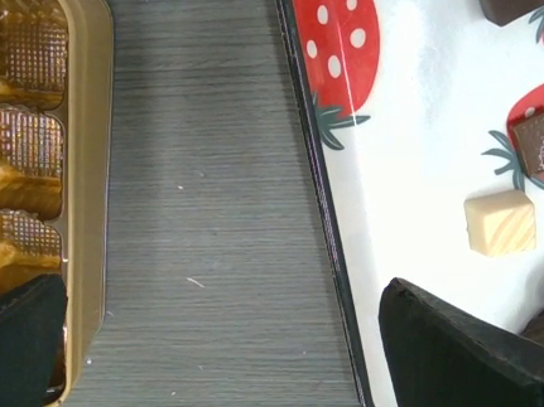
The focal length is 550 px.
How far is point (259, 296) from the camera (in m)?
0.282
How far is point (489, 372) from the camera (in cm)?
8.7
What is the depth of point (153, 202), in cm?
26.6
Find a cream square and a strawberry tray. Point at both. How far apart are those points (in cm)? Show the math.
Cream square: at (500, 214), depth ≈ 24.5 cm
Strawberry tray: at (418, 77), depth ≈ 23.9 cm
Difference across the image ≈ 7.2 cm
Depth difference = 24.5 − 23.9 = 0.6 cm
Distance = √(difference across the image² + depth difference²) = √(7.2² + 0.6²) = 7.2 cm
